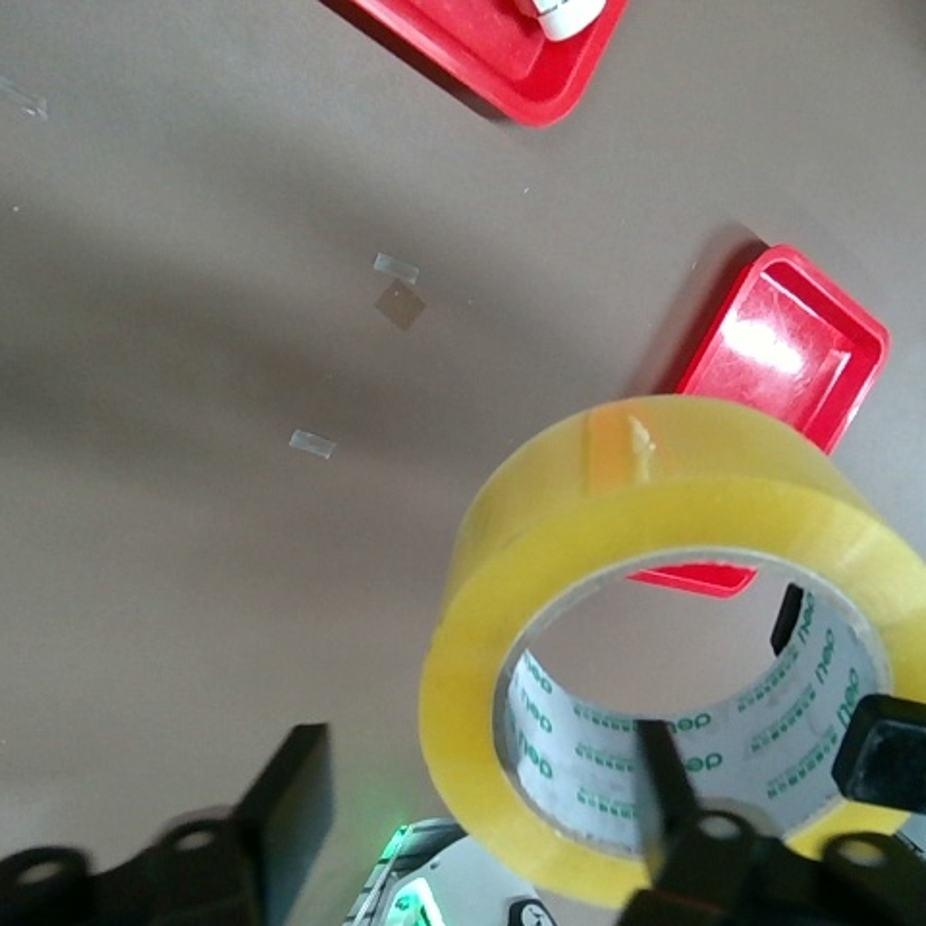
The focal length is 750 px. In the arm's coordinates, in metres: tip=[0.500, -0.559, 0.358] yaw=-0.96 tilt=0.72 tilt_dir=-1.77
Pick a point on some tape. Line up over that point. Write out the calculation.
Tape: at (660, 481)
Spot straight below the gripper: (425, 666)
Offset right in the image ≈ 0.053 m
Offset up in the image ≈ 0.047 m
Image right, in the arm's axes = (cos(yaw), sin(yaw)) = (cos(-0.96), sin(-0.96)) = (0.574, -0.819)
Image up, in the arm's axes = (-sin(yaw), cos(yaw)) = (0.819, 0.574)
Move = offset right × image right + offset up × image up = 0.053 × (0.574, -0.819) + 0.047 × (0.819, 0.574) = (0.069, -0.016) m
Goal = tip + move = (0.500, -0.559) + (0.069, -0.016) = (0.569, -0.575) m
Distance to move = √(0.069² + (-0.016)²) = 0.071 m
Lined up before the move (within 0.02 m)? 0.071 ≥ 0.02, so no
